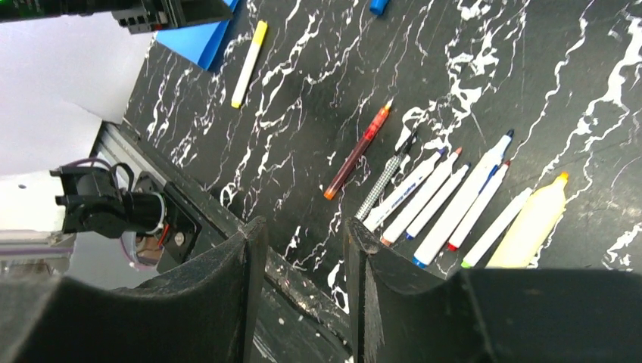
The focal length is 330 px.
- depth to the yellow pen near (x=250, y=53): 0.455 m
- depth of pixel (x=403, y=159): 0.319 m
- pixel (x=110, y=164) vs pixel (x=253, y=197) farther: Pixel (x=110, y=164)
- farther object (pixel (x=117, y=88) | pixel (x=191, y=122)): Pixel (x=117, y=88)
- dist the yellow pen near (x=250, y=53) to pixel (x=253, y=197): 0.201 m
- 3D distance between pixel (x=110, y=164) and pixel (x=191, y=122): 0.273 m
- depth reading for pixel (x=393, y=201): 0.313 m
